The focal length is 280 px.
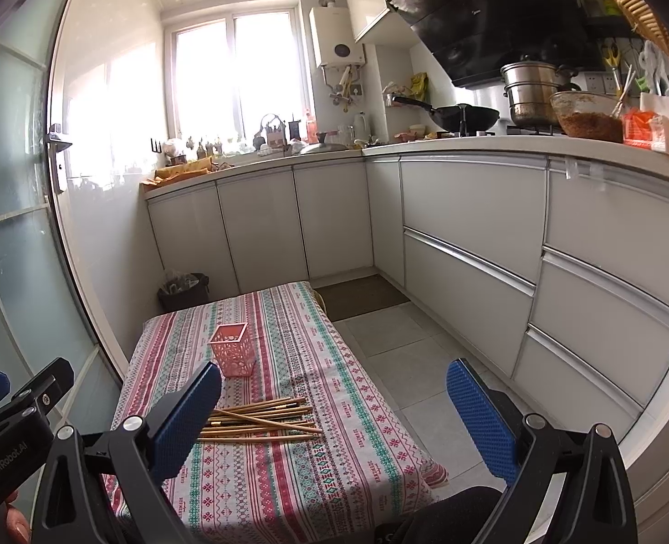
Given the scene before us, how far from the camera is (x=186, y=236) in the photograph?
1.354 meters

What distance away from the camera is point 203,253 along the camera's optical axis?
1.412 m

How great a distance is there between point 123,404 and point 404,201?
1.261 meters

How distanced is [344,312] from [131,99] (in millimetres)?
1663

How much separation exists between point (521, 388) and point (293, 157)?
1.428m

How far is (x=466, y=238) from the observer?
0.852 metres

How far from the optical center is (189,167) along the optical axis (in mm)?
1448

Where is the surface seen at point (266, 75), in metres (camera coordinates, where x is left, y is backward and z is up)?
(0.518, -1.734, 1.522)

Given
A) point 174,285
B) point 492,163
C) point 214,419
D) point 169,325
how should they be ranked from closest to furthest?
1. point 214,419
2. point 492,163
3. point 169,325
4. point 174,285

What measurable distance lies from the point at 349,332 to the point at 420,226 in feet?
1.866

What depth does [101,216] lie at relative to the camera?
75.0cm

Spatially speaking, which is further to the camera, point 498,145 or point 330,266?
point 330,266

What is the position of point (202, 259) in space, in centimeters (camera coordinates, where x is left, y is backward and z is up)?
(71.9, -142.1, 7.5)

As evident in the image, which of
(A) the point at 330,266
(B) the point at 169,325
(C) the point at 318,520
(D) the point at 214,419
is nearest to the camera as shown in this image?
(C) the point at 318,520

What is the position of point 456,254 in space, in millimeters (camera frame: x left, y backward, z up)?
(-428, -926, 65)

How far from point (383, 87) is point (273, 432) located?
1967 millimetres

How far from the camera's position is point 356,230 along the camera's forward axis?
5.341 feet

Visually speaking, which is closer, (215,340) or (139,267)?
(215,340)

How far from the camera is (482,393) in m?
0.083

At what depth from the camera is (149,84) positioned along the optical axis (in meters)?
1.218

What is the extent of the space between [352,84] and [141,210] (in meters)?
1.668

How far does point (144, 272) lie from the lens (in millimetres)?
1096

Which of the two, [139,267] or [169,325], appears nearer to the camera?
[169,325]
